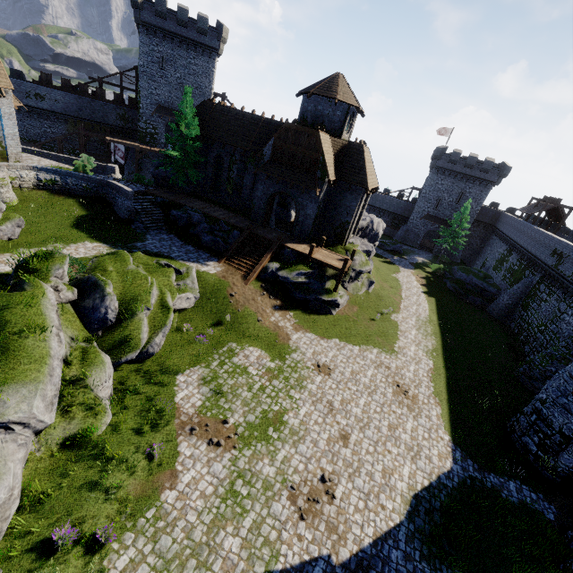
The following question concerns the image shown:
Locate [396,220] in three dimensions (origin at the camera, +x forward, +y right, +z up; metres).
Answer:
(58.78, 22.50, 13.50)

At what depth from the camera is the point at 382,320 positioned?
25.8 m

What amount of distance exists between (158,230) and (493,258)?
161 ft

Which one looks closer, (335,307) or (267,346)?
(267,346)

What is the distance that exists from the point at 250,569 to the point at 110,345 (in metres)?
10.9

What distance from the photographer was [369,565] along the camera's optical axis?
1018 cm

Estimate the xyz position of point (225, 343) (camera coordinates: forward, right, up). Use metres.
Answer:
(18.06, -3.87, -3.58)

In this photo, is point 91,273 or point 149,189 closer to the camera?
point 91,273

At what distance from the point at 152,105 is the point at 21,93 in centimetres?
1548

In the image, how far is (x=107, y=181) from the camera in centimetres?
2586

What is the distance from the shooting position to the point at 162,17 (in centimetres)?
3622

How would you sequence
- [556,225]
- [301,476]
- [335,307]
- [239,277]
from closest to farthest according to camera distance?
[301,476], [239,277], [335,307], [556,225]

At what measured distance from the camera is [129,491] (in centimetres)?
1011

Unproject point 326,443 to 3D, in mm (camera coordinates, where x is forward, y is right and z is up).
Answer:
(13820, 1922, -7580)

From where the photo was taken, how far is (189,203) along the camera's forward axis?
27.9 metres

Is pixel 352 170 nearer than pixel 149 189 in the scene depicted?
Yes

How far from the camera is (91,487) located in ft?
31.7

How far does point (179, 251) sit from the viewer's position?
23109 mm

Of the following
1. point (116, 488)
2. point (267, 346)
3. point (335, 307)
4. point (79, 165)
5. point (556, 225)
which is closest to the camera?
point (116, 488)

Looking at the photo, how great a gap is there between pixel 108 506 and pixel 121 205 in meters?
23.1

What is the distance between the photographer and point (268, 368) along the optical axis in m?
17.1

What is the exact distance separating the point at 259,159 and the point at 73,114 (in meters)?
32.5

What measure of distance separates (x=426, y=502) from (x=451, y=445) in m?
4.31
